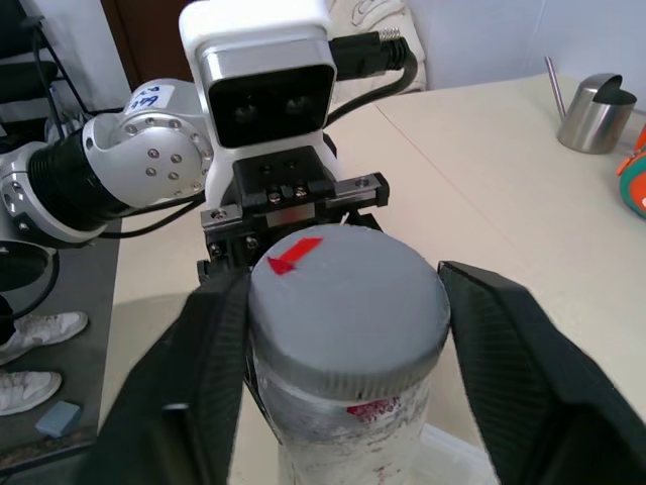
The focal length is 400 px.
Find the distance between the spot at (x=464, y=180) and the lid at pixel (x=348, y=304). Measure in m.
0.455 m.
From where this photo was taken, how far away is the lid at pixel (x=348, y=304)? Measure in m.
0.093 m.
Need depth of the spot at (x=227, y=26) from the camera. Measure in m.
0.112 m.
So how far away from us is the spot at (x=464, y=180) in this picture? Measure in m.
0.502 m.
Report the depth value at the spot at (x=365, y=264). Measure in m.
0.102 m.
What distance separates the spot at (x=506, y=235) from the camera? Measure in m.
0.423 m.
